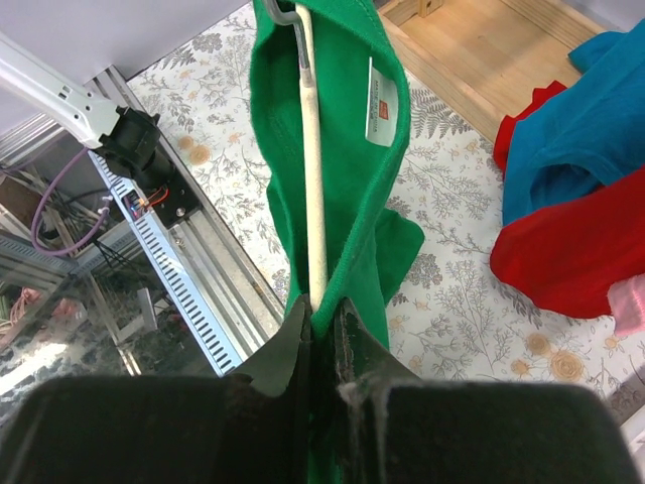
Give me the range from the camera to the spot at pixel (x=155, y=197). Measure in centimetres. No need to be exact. 66
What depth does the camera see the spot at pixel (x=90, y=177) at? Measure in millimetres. 734
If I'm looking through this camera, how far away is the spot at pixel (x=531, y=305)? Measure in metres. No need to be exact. 0.53
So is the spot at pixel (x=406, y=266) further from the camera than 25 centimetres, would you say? yes
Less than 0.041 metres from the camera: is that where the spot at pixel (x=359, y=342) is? no
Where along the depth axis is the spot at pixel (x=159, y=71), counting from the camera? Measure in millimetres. 776
